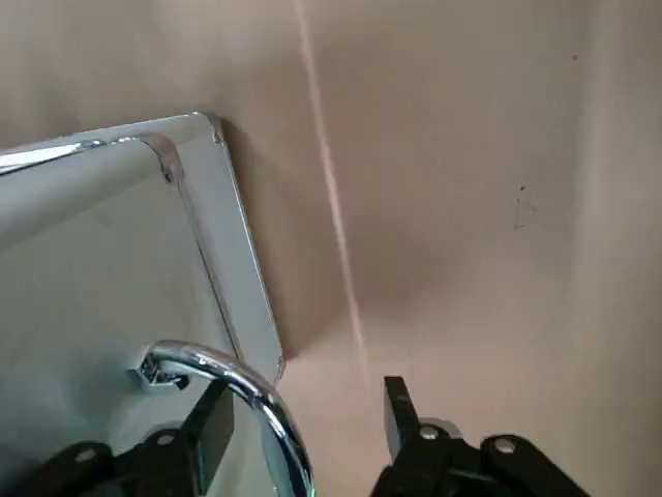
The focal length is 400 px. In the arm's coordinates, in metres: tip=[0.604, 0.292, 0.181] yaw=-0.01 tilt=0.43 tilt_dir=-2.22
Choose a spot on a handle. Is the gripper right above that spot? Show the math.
Handle: at (233, 383)
Spot straight below the gripper: (381, 223)
Gap right in the picture ≈ -0.022 m
Gap up in the picture ≈ 0.014 m (measured in the arm's xy plane; from this camera angle, the point appears below the landing spot)
Picture right, in the arm's axes = (cos(yaw), sin(yaw)) = (cos(-0.01), sin(-0.01)) = (1.000, -0.010)
Picture up, in the arm's axes = (-sin(yaw), cos(yaw)) = (0.010, 1.000)
Move = gap right · picture right + gap up · picture up = -0.022 · (1.000, -0.010) + 0.014 · (0.010, 1.000) = (-0.022, 0.014) m
New position = tip + move = (0.604, 0.292) + (-0.022, 0.014) = (0.582, 0.306) m
Length of the move = √((-0.022)² + 0.014²) = 0.026 m
Lined up (within 0.02 m)? 0.026 ≥ 0.02, so no
